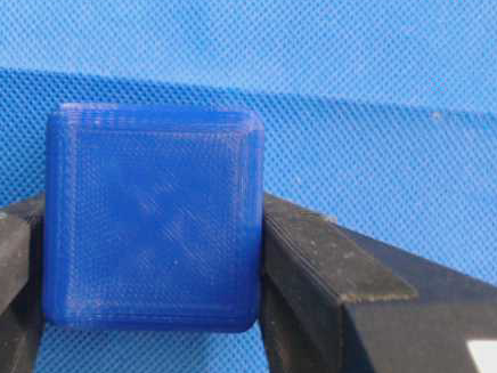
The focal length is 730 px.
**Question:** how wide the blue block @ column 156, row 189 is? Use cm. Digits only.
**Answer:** 3.9

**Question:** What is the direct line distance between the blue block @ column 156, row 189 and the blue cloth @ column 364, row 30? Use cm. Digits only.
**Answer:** 7.3

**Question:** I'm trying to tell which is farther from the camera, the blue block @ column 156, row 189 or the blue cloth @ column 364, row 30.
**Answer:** blue cloth

